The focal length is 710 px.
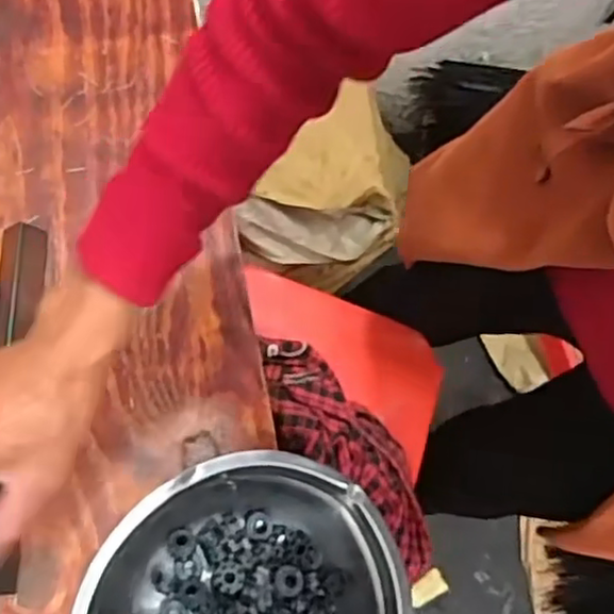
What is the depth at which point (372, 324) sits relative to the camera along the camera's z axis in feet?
2.875

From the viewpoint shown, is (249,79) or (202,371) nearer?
(249,79)

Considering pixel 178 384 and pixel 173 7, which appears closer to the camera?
pixel 178 384

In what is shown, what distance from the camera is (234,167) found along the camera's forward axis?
350 mm

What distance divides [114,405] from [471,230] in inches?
11.85

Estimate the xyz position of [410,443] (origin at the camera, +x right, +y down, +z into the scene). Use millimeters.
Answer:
(109, 148, 803)

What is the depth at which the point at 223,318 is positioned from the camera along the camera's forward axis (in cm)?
56.1

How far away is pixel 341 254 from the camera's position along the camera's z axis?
113.1 centimetres

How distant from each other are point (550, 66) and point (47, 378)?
0.366 metres

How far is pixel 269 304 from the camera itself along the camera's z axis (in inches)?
33.56

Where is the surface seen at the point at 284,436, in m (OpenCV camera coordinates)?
(-0.023, 0.122, 0.675)

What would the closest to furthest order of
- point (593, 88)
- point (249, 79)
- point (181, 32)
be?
point (249, 79), point (593, 88), point (181, 32)

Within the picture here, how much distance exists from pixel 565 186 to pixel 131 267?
0.270 m

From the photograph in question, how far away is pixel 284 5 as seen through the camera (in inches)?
11.73

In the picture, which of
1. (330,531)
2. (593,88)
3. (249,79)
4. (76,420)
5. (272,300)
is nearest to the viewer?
(249,79)

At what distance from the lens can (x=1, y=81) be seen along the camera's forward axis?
23.44 inches

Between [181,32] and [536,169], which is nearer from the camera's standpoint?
[536,169]

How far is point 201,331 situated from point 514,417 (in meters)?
0.418

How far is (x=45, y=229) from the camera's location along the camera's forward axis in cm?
55.2

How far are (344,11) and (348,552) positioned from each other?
35.9 cm

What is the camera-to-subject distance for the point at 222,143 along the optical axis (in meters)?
0.339

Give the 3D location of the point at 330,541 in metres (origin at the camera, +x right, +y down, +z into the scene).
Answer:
(0.014, 0.162, 0.505)

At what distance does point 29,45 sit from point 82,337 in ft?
1.265
